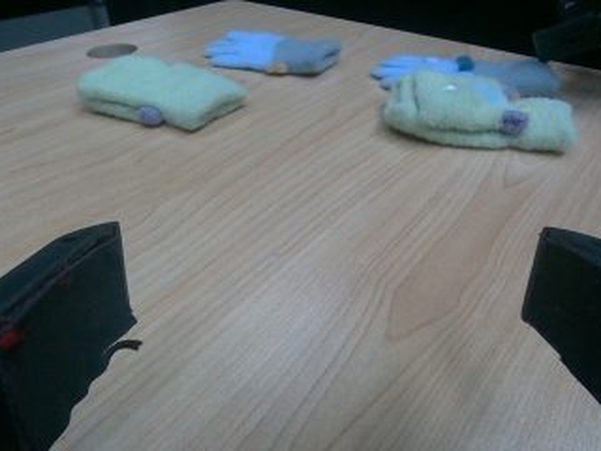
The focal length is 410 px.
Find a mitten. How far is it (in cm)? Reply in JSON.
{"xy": [271, 53], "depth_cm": 36.9}
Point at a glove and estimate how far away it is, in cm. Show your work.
Position in the image: (451, 108)
Endpoints: (389, 101), (573, 125)
Size in pixels = √((573 − 389)² + (125 − 101)²) = 186 px
True size ≈ 11.1 cm
Distance = focal length × true size / size in pixels = 410 × 11.1 / 186 = 24.5 cm
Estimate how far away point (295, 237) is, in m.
0.19
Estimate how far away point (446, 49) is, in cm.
41.0
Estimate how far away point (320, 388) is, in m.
0.13
